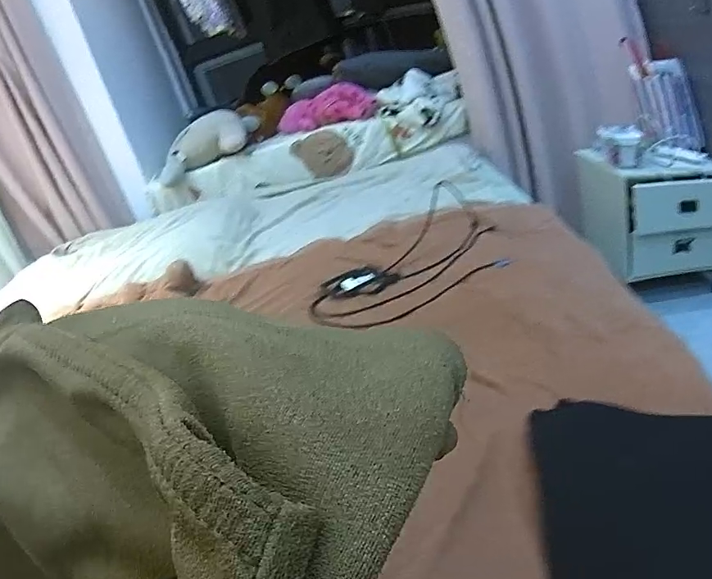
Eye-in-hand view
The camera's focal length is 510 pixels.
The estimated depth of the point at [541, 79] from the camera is 67 in.
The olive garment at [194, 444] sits 3 in from the camera.
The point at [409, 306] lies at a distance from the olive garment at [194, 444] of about 31 in.
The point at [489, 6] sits 64 in from the camera.
